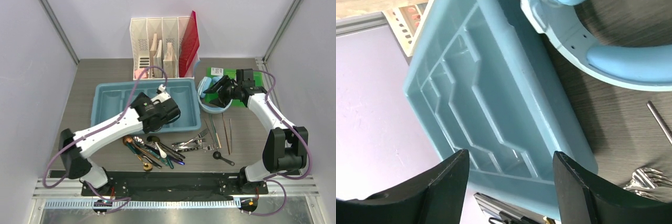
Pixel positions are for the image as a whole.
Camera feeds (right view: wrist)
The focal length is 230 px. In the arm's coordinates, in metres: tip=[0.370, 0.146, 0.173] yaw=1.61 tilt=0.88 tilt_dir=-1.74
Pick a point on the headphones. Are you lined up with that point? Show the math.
Headphones: at (646, 62)
Where the gripper would land if lowered straight down: (633, 76)
Error right in the image ~ 0.020 m
Error up in the image ~ 0.035 m
Image right, in the arm's axes = (cos(yaw), sin(yaw)) = (cos(1.61), sin(1.61)) = (-0.039, 0.999)
Image up, in the arm's axes = (-sin(yaw), cos(yaw)) = (-0.999, -0.039)
Move = error right * image right + error up * image up = 0.020 * (-0.039, 0.999) + 0.035 * (-0.999, -0.039) = (-0.036, 0.019) m
Goal = tip + move = (0.370, 0.146) + (-0.036, 0.019) = (0.334, 0.165) m
Length of the move = sqrt((-0.036)**2 + 0.019**2) = 0.041 m
Lined up (within 0.02 m)? 0.041 >= 0.02, so no
